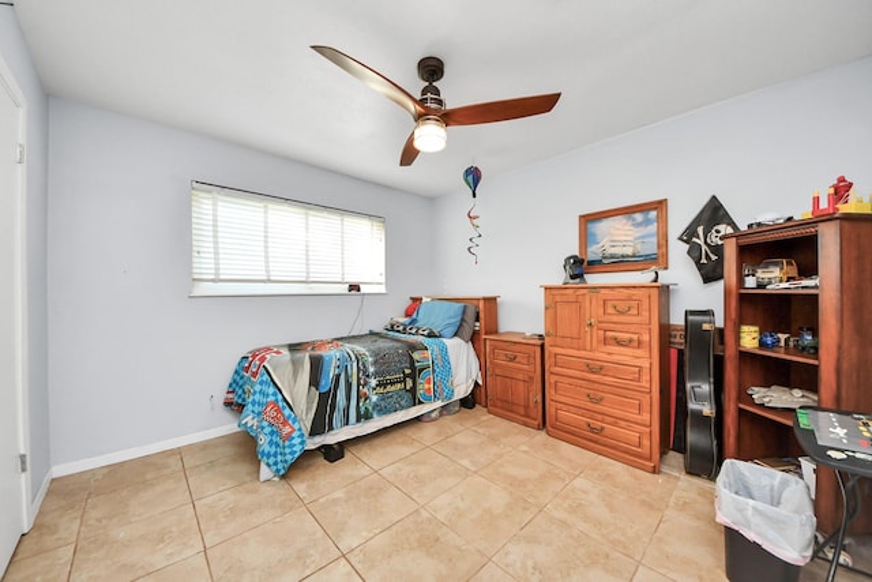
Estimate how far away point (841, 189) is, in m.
1.552
